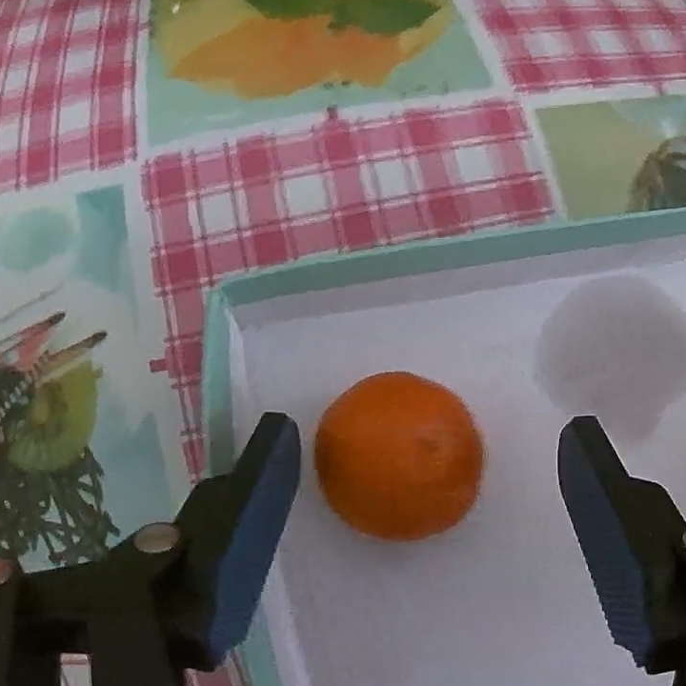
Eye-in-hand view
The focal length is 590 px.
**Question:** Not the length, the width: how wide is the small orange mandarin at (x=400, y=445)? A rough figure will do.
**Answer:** 4cm.

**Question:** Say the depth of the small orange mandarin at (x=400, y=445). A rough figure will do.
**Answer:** 12cm.

